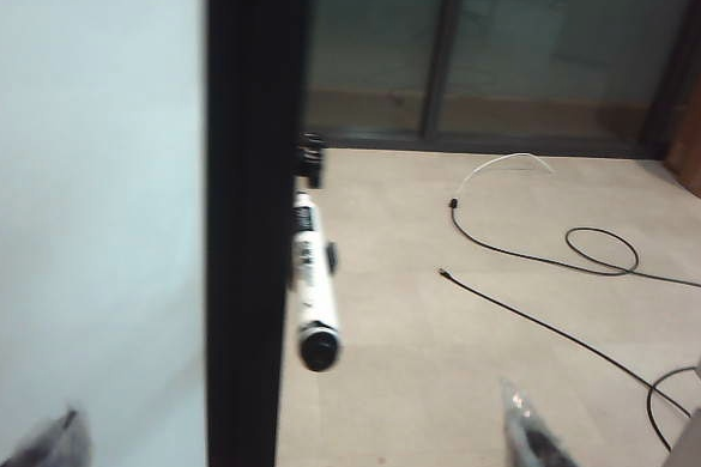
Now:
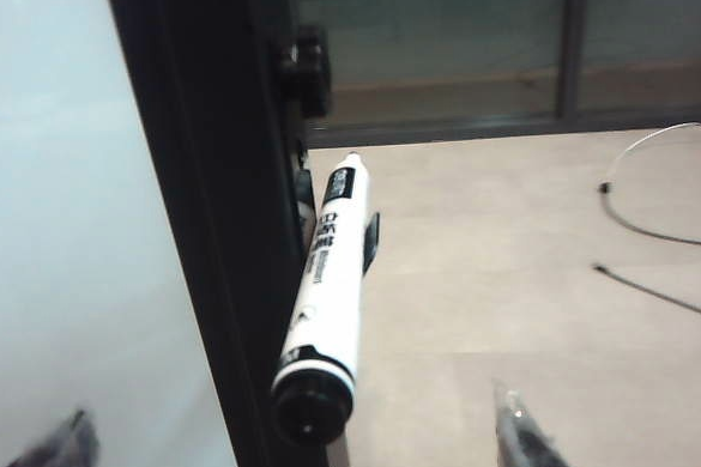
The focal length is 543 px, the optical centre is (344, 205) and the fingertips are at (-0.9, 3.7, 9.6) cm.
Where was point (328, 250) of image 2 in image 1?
[312, 266]
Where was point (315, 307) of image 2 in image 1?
[313, 300]
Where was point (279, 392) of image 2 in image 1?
[305, 343]
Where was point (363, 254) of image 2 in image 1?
[327, 268]
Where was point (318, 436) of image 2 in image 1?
[324, 367]
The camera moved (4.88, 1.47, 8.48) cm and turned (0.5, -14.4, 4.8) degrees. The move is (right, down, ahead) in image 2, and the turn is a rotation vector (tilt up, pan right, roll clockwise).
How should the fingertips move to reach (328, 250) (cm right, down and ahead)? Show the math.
In image 1: (312, 266)
Lens distortion: small
With the camera's turn undone = (312, 266) rotated by (-0.5, 14.4, -4.8) degrees = (455, 269)
Parallax in x = 455 - 328 = 127 px
Pixels from centre = 455 - 344 = 111 px
Depth = (focal length * move right - pixels from centre * move ahead) / parallax = (543 * 4.88 - 111 * 8.48) / 127 = (2649.84 - 941.28) / 127 = 1708.56 / 127 = 13.5 cm
Right of the camera = (x - centre x) * depth / focal length = (328 - 344) * 13.5 / 543 = -0.4 cm
Down from the camera = (y - centre y) * depth / focal length = (250 - 205) * 13.5 / 543 = 1.1 cm
Offset = (right, down, depth) - fingertips = (-0.4, 1.1, 13.5) - (-0.9, 3.7, 9.6) = (0.5, -2.6, 3.9) cm
Between the fingers? no
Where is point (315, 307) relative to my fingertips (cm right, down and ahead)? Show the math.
In image 1: (313, 300)
Lens distortion: small
With the camera's turn undone = (313, 300) rotated by (-0.5, 14.4, -4.8) degrees = (459, 303)
Parallax in x = 459 - 315 = 144 px
Pixels from centre = 459 - 344 = 115 px
Depth = (focal length * move right - pixels from centre * move ahead) / parallax = (543 * 4.88 - 115 * 8.48) / 144 = (2649.84 - 975.2) / 144 = 1674.64 / 144 = 11.6 cm
Right of the camera = (x - centre x) * depth / focal length = (315 - 344) * 11.6 / 543 = -0.6 cm
Down from the camera = (y - centre y) * depth / focal length = (307 - 205) * 11.6 / 543 = 2.2 cm
Offset = (right, down, depth) - fingertips = (-0.6, 2.2, 11.6) - (-0.9, 3.7, 9.6) = (0.3, -1.5, 2.0) cm
Between the fingers? no
